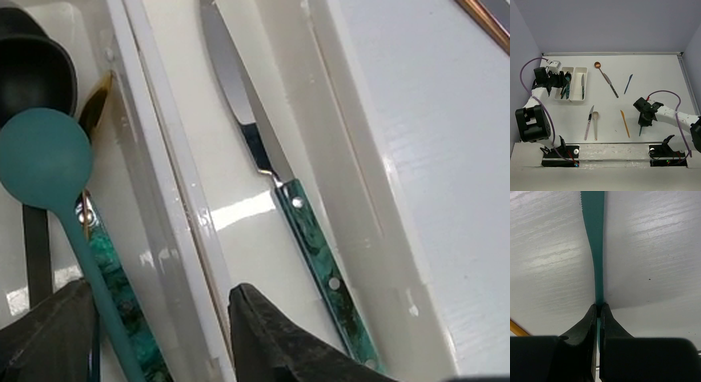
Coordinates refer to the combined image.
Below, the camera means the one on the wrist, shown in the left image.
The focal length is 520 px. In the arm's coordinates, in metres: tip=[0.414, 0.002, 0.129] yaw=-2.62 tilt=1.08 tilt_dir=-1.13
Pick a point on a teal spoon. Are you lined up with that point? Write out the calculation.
Teal spoon: pixel (44, 154)
Going straight down, the gripper lands at: (134, 307)
Offset right in the picture ≈ -0.041 m
Offset up in the picture ≈ 0.063 m
Picture right, in the arm's axes = (cos(yaw), sin(yaw)) = (cos(-2.62), sin(-2.62)) = (-0.867, -0.498)
Picture up, in the arm's axes = (-sin(yaw), cos(yaw)) = (0.498, -0.867)
Move = offset right × picture right + offset up × picture up = -0.041 × (-0.867, -0.498) + 0.063 × (0.498, -0.867) = (0.067, -0.034) m
New position = tip + move = (0.414, 0.002) + (0.067, -0.034) = (0.481, -0.032) m
Length of the move = √(0.067² + (-0.034)²) = 0.075 m
Lined up (within 0.02 m)? 0.075 ≥ 0.02, so no
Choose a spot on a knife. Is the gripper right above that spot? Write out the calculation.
Knife: pixel (247, 120)
Going straight down, the gripper lands at: (134, 307)
Offset right in the picture ≈ 0.059 m
Offset up in the picture ≈ 0.098 m
Picture right, in the arm's axes = (cos(yaw), sin(yaw)) = (cos(-2.62), sin(-2.62)) = (-0.867, -0.498)
Picture up, in the arm's axes = (-sin(yaw), cos(yaw)) = (0.498, -0.867)
Move = offset right × picture right + offset up × picture up = 0.059 × (-0.867, -0.498) + 0.098 × (0.498, -0.867) = (-0.002, -0.114) m
New position = tip + move = (0.414, 0.002) + (-0.002, -0.114) = (0.412, -0.112) m
Length of the move = √((-0.002)² + (-0.114)²) = 0.114 m
Lined up (within 0.02 m)? 0.114 ≥ 0.02, so no
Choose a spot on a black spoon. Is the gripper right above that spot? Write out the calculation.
Black spoon: pixel (19, 72)
Going straight down, the gripper lands at: (134, 307)
Offset right in the picture ≈ -0.055 m
Offset up in the picture ≈ 0.104 m
Picture right, in the arm's axes = (cos(yaw), sin(yaw)) = (cos(-2.62), sin(-2.62)) = (-0.867, -0.498)
Picture up, in the arm's axes = (-sin(yaw), cos(yaw)) = (0.498, -0.867)
Move = offset right × picture right + offset up × picture up = -0.055 × (-0.867, -0.498) + 0.104 × (0.498, -0.867) = (0.099, -0.063) m
New position = tip + move = (0.414, 0.002) + (0.099, -0.063) = (0.513, -0.061) m
Length of the move = √(0.099² + (-0.063)²) = 0.117 m
Lined up (within 0.02 m)? 0.117 ≥ 0.02, so no
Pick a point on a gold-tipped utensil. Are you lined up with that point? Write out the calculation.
Gold-tipped utensil: pixel (97, 100)
Going straight down, the gripper lands at: (134, 307)
Offset right in the picture ≈ -0.019 m
Offset up in the picture ≈ 0.093 m
Picture right, in the arm's axes = (cos(yaw), sin(yaw)) = (cos(-2.62), sin(-2.62)) = (-0.867, -0.498)
Picture up, in the arm's axes = (-sin(yaw), cos(yaw)) = (0.498, -0.867)
Move = offset right × picture right + offset up × picture up = -0.019 × (-0.867, -0.498) + 0.093 × (0.498, -0.867) = (0.063, -0.071) m
New position = tip + move = (0.414, 0.002) + (0.063, -0.071) = (0.477, -0.069) m
Length of the move = √(0.063² + (-0.071)²) = 0.095 m
Lined up (within 0.02 m)? 0.095 ≥ 0.02, so no
